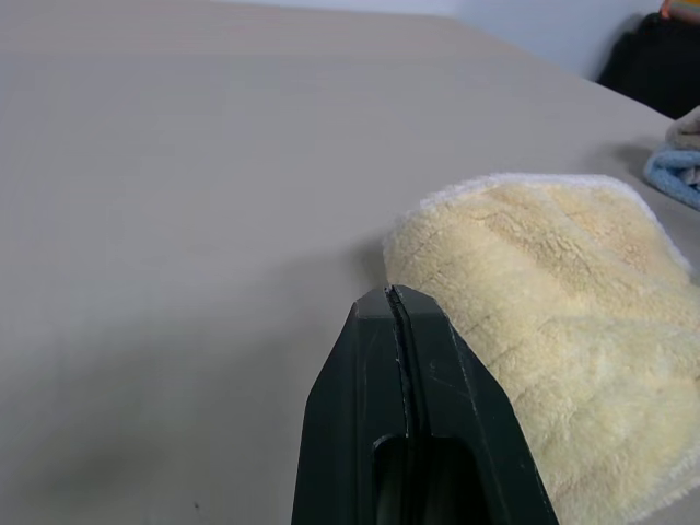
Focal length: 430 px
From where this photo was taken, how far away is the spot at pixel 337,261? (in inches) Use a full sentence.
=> In this image, the depth of the spot at pixel 337,261 is roughly 8.5 inches.
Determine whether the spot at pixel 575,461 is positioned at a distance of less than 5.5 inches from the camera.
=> yep
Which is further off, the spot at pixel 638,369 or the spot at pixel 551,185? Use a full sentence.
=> Of the pair the spot at pixel 638,369 and the spot at pixel 551,185, the one farther out is the spot at pixel 551,185.
